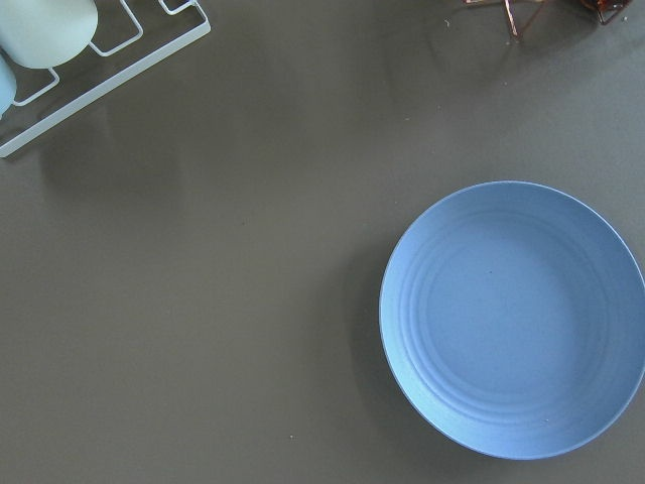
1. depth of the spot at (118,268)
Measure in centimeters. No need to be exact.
Approximately 41 centimeters.
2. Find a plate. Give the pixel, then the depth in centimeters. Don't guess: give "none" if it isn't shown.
(515,318), 41 centimeters
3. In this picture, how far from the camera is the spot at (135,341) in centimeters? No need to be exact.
Approximately 40 centimeters.
